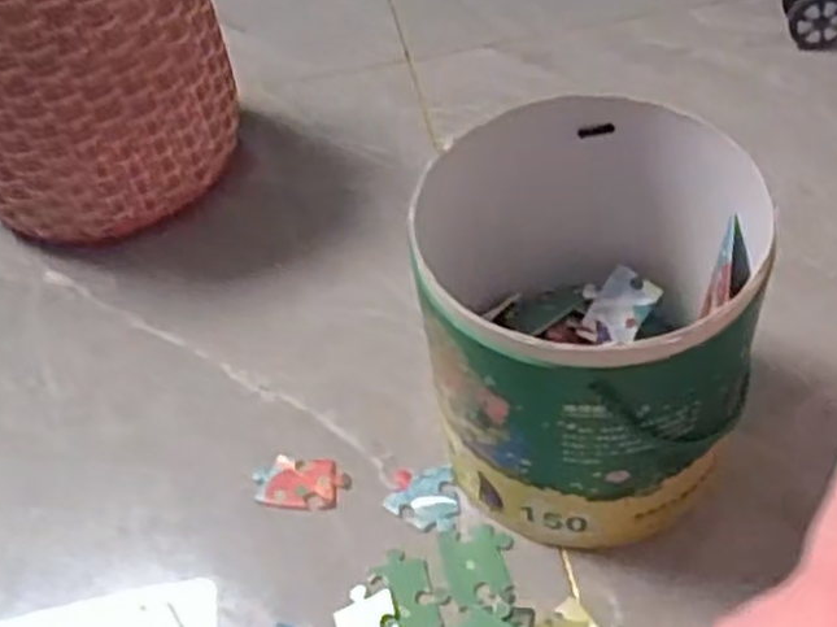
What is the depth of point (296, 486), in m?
0.564
